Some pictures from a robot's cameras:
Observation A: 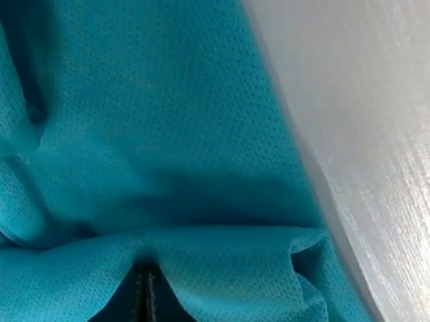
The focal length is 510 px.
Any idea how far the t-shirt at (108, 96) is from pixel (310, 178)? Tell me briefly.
Approximately 5 cm.
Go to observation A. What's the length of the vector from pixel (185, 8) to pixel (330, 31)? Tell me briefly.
~3 cm
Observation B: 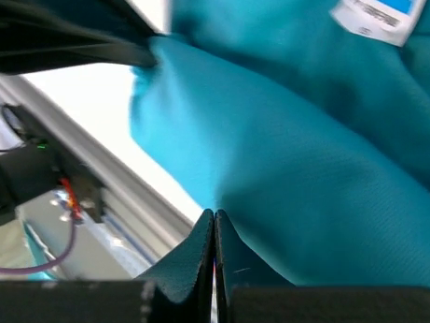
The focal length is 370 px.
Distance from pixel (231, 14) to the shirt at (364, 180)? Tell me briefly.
9 cm
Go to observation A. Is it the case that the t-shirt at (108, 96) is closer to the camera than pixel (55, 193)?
yes
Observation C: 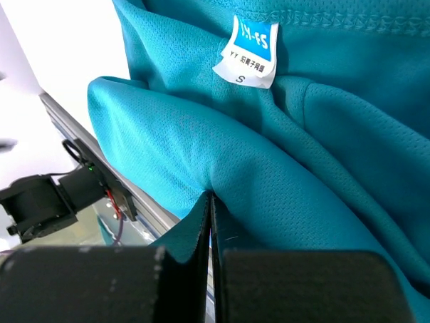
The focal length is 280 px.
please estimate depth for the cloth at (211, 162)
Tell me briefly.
I'd estimate 13 cm.
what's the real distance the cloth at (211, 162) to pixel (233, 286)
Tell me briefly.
Close to 9 cm.
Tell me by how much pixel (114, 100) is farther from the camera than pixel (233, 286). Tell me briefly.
by 13 cm
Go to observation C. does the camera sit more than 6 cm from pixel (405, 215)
yes
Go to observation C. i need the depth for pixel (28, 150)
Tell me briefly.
67 cm, roughly.
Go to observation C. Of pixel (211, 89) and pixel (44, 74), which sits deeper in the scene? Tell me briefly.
Looks like pixel (44, 74).
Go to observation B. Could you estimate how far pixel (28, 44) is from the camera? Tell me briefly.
15 cm.
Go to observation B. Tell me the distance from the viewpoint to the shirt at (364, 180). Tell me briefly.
12 cm from the camera.
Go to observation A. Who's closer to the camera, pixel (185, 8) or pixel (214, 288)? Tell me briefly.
It's pixel (185, 8).
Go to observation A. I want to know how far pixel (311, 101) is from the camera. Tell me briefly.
Approximately 12 cm.
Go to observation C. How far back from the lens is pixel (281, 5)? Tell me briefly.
The camera is 10 cm from pixel (281, 5).
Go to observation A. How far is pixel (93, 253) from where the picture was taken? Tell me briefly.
Roughly 15 cm.
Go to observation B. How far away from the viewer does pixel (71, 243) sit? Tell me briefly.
Its depth is about 52 cm.
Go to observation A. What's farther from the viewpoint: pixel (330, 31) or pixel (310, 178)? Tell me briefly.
Farther: pixel (310, 178)
